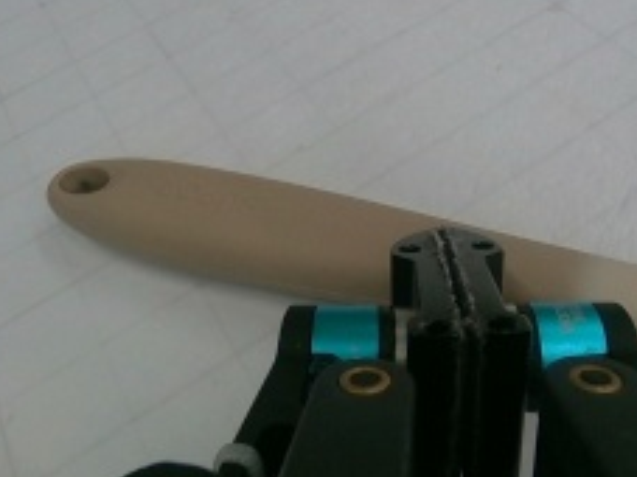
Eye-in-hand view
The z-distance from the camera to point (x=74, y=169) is 14.7 centimeters.
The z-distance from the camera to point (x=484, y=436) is 7.5 centimeters.
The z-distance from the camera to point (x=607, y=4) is 15.9 centimeters.
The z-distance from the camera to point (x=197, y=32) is 18.9 centimeters.
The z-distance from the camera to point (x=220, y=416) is 12.0 centimeters.
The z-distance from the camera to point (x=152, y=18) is 19.9 centimeters.
